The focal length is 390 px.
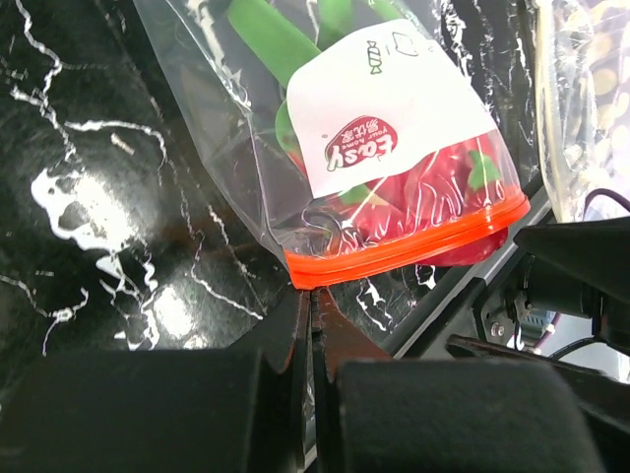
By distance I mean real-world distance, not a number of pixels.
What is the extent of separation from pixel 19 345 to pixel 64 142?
85mm

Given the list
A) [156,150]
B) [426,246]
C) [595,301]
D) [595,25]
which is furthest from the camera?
[595,25]

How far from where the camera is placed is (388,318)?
29.2cm

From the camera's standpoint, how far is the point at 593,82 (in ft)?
1.47

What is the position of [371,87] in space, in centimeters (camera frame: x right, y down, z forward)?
(2.1, -5.9, 14.9)

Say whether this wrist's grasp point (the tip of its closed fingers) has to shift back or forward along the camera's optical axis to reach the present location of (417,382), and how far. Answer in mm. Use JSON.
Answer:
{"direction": "back", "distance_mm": 116}

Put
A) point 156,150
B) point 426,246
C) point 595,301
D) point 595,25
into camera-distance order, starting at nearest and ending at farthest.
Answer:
point 426,246
point 156,150
point 595,301
point 595,25

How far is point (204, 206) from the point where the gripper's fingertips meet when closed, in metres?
0.08

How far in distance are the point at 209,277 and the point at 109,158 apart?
0.242ft

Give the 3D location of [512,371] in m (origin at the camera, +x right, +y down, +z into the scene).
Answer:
(0.017, 0.012, 0.034)

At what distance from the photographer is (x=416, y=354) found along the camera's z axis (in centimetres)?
31.9

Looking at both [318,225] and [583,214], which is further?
[583,214]

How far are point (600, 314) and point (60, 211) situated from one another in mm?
414

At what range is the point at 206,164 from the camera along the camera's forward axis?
0.639ft

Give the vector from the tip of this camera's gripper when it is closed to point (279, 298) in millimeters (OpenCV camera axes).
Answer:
(-20, 15, 80)

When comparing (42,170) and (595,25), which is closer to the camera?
(42,170)

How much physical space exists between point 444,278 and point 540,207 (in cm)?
18.4

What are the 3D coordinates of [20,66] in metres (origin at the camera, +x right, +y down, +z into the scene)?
(-0.114, -0.067, 0.146)

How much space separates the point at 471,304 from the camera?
0.36m

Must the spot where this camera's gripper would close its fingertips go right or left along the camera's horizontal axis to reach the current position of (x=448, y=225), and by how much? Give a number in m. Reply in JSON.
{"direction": "right", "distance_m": 0.050}

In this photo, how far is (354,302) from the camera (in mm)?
269

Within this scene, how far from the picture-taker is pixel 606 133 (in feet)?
1.56

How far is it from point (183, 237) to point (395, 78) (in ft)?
0.40

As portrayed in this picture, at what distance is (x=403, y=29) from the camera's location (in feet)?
0.50

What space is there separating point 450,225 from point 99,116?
0.499 ft

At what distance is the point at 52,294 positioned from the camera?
15.9 cm

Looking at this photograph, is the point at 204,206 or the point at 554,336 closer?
the point at 204,206
